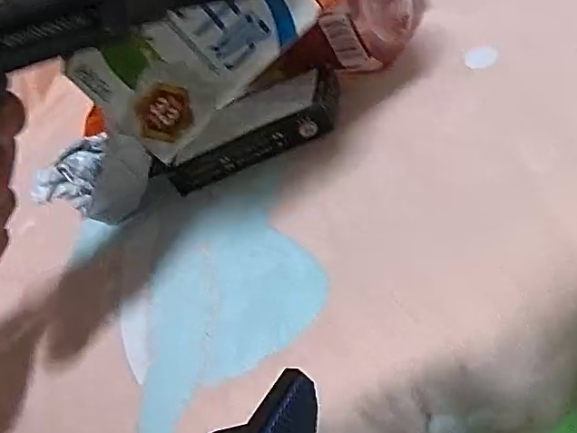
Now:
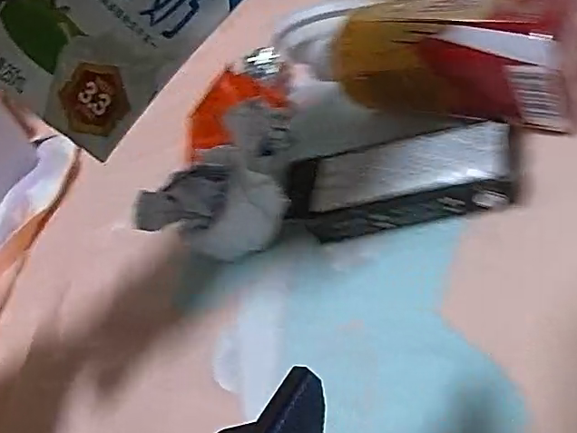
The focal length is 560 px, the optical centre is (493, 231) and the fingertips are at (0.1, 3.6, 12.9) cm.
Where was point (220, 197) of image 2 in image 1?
[100, 164]
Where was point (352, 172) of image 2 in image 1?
[204, 129]
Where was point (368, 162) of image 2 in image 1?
[216, 119]
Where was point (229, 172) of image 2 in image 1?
[106, 141]
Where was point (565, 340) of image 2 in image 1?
[382, 241]
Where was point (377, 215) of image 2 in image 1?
[222, 159]
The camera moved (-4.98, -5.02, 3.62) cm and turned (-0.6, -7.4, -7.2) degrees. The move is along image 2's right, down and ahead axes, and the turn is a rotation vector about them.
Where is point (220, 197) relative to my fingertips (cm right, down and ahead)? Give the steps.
In image 1: (100, 164)
Lens distortion: too large to triangulate
Depth by eye ≈ 25.2 cm
Right of the camera ≈ -13.4 cm
Down from the camera ≈ -1.7 cm
Offset = (right, down, depth) − fingertips = (-13.4, -1.7, 25.2) − (0.1, 3.6, 12.9) = (-13.5, -5.3, 12.3) cm
Is that point where the fingertips would close? no
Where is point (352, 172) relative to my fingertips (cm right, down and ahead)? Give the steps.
In image 1: (204, 129)
Lens distortion: too large to triangulate
Depth by eye ≈ 27.3 cm
Right of the camera ≈ -7.1 cm
Down from the camera ≈ -3.0 cm
Offset = (right, down, depth) − fingertips = (-7.1, -3.0, 27.3) − (0.1, 3.6, 12.9) = (-7.2, -6.6, 14.4) cm
Is that point where the fingertips would close? no
